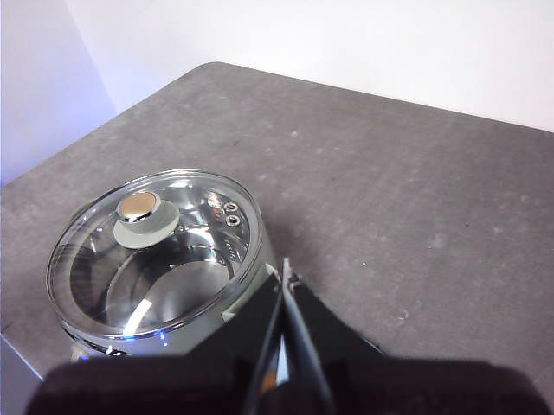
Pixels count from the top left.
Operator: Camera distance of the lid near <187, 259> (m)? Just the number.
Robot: 0.561
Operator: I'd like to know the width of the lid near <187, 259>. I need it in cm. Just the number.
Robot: 23.4
